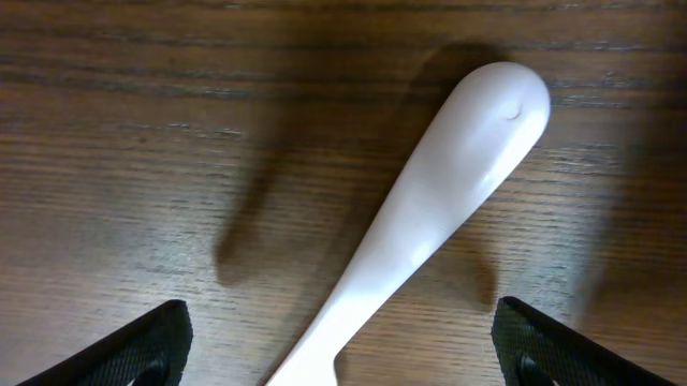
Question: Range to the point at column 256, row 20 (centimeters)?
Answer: 7.7 centimeters.

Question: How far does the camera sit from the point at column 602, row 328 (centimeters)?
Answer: 9.9 centimeters.

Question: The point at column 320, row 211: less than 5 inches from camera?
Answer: Yes.

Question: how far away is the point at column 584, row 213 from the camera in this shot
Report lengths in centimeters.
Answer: 8.7 centimeters.

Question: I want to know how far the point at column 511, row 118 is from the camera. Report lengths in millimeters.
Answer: 71 millimeters.

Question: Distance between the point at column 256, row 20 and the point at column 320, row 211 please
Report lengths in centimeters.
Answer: 4.8 centimeters.

